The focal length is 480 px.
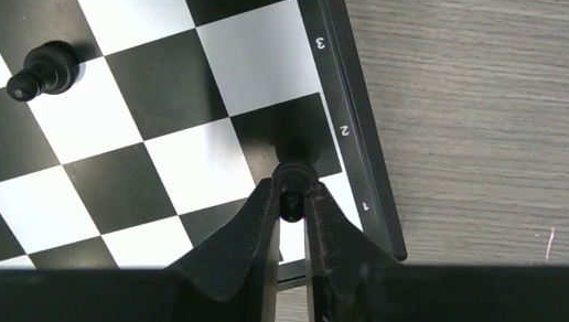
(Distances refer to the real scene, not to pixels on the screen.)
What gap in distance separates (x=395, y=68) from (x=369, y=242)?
0.093 metres

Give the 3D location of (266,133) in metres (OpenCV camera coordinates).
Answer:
(-0.006, -0.009, 0.164)

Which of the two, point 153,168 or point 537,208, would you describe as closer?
point 153,168

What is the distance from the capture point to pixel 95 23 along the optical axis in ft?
0.485

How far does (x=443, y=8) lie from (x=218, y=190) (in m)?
0.102

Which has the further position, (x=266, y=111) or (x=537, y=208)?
(x=537, y=208)

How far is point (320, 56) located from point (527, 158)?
0.315 ft

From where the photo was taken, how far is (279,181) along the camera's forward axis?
0.151m

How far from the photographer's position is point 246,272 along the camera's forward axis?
7.8cm

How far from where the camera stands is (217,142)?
6.54 inches

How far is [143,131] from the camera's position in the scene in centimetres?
16.5

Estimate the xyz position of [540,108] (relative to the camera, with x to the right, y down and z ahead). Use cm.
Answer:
(9.7, -2.0, 17.5)

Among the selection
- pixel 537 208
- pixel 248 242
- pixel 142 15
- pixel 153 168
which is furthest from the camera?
pixel 537 208

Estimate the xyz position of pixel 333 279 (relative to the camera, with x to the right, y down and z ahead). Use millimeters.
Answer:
(8, 18, 73)

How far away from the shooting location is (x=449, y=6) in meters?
0.159

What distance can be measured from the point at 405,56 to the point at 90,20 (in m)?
0.105

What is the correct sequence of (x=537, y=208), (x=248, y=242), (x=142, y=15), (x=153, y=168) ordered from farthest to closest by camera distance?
(x=537, y=208), (x=153, y=168), (x=142, y=15), (x=248, y=242)

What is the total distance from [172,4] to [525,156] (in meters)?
0.143

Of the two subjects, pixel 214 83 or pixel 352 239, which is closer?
pixel 352 239

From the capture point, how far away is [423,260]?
0.684 feet

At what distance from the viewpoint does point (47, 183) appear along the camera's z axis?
0.572 ft

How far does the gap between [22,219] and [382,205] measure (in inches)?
5.28

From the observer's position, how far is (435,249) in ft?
0.674
